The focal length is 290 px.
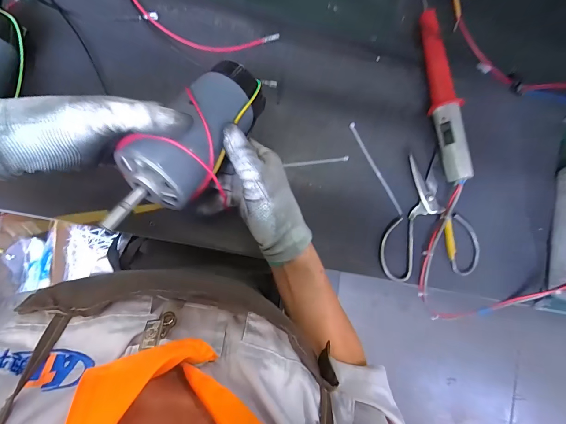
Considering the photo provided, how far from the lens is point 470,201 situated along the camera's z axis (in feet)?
1.742

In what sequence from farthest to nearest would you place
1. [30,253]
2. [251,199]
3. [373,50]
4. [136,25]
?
[30,253], [373,50], [136,25], [251,199]

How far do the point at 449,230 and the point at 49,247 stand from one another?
2.915 ft

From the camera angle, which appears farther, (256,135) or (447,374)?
(447,374)

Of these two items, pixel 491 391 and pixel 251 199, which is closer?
pixel 251 199

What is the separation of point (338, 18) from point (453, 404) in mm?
1482

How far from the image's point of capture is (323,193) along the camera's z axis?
16.18 inches

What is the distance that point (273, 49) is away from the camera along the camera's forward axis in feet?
1.329

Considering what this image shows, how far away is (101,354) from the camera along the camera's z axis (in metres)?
0.170

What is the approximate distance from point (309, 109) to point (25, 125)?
12.80 inches

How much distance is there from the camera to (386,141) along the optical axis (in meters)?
0.427

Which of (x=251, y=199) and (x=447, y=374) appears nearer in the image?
(x=251, y=199)

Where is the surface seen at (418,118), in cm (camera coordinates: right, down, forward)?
(20.1, -14.0, 44.1)

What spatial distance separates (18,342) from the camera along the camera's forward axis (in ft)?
0.523

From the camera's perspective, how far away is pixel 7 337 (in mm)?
159

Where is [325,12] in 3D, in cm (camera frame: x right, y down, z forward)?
(6.1, -29.3, 42.7)

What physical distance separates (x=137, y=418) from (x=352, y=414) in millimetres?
162

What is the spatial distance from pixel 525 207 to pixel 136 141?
559 millimetres

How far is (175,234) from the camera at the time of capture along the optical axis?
0.371 m

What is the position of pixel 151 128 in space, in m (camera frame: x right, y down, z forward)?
(-0.106, -0.067, 0.227)

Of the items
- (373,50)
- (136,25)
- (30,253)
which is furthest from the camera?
(30,253)

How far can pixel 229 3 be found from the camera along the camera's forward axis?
0.402 meters

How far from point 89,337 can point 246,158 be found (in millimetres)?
181
